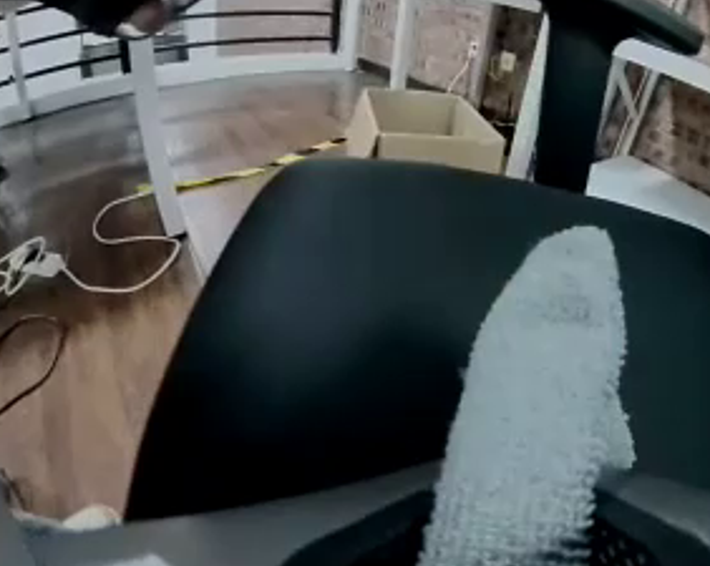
For this photo, is the seat located at (454, 300) or the point at (225, 51) closer to the camera?
The seat located at (454, 300)
distance camera the point at (492, 257)
I need it in cm. Round it.
20 cm
Depth of the point at (527, 142) from the viewer? I need it in cm. Round it.
107 cm
how far away is the point at (550, 345) from the camera in this shot
I need it in cm. Round it.
7 cm
